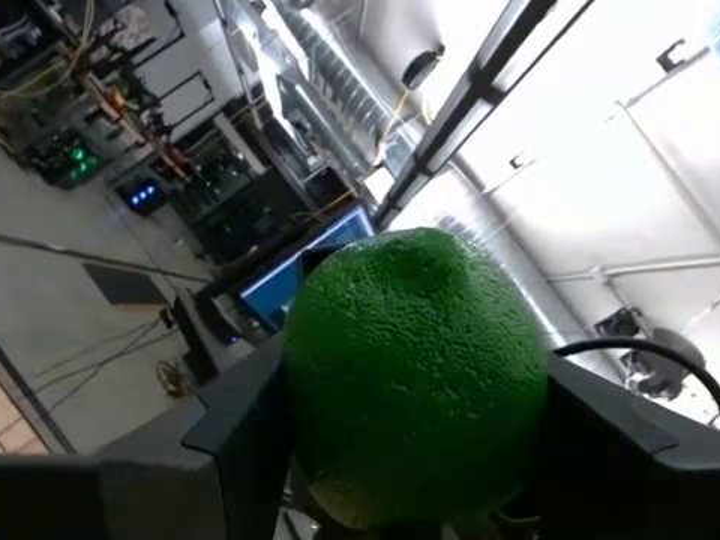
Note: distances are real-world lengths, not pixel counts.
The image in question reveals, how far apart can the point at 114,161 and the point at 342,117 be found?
7.793ft

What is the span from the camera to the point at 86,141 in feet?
14.294

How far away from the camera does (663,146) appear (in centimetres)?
259.1

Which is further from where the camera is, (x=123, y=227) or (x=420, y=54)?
(x=123, y=227)

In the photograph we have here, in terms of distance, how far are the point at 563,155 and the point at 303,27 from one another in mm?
2830

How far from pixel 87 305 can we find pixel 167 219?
7.686 ft

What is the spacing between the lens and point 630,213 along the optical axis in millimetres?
3128

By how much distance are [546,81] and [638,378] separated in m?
2.287

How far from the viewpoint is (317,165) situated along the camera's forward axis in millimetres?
5321

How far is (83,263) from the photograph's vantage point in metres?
3.584

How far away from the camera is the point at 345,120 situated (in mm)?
5259

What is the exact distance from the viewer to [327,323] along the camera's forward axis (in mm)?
84

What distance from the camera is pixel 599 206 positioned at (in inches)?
131.02

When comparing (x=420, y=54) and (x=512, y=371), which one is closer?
(x=512, y=371)

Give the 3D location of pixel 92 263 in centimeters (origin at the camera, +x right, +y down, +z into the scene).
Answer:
(-210.4, -5.2, 374.1)

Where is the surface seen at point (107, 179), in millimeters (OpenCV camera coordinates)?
(-2675, -958, 5049)

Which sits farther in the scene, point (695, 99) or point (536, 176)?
point (536, 176)

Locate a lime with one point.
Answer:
(411, 360)
